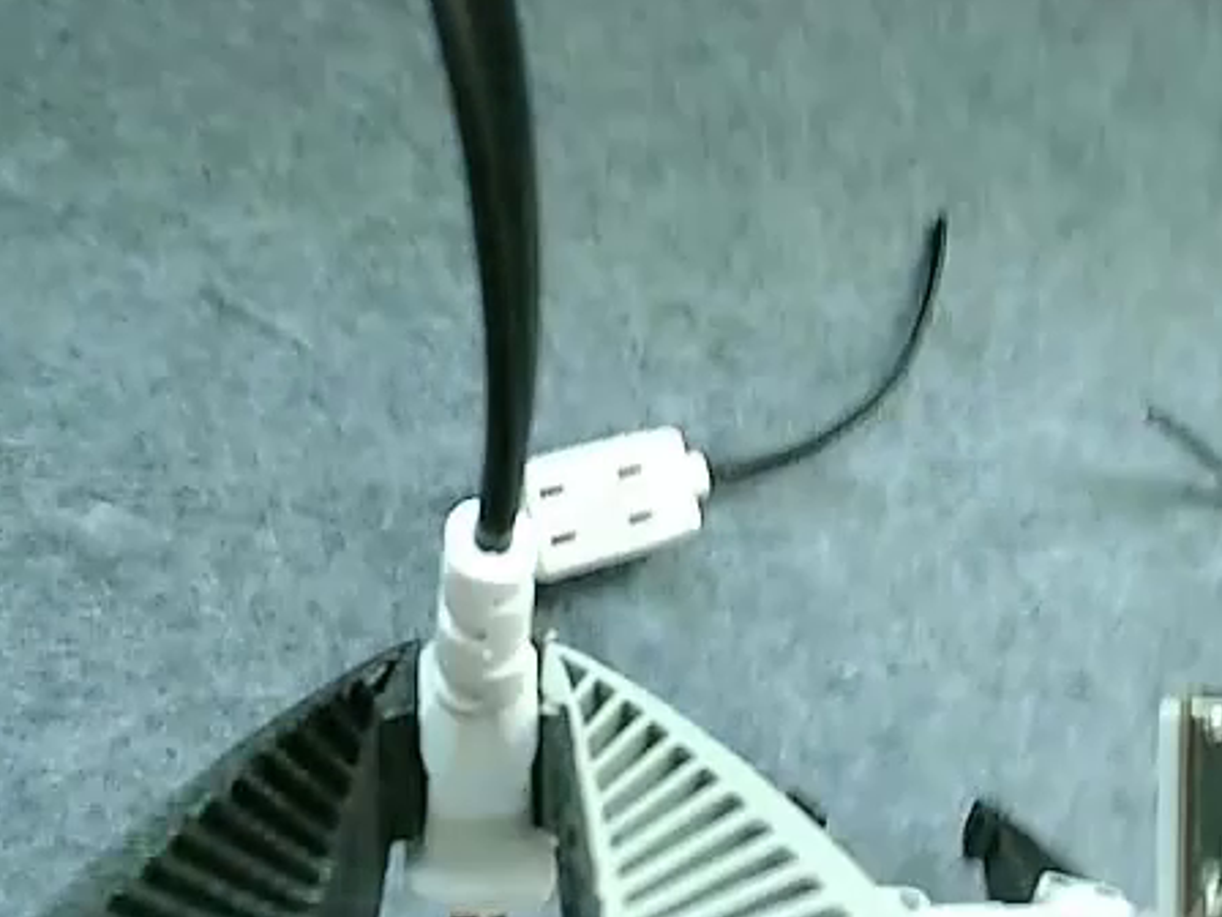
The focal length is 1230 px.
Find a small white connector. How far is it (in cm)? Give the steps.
Position in the image: (609, 500)
Opposite edges: (603, 441), (632, 558)
Span in the image = √((632 − 603)² + (558 − 441)²) = 121 px
Actual span ≈ 3.1 cm
Distance from the camera = focal length × actual span / span in the image = 1230 × 3.1 / 121 = 31.5 cm
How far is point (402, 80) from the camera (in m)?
0.33
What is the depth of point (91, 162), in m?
0.31
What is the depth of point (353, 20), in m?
0.33
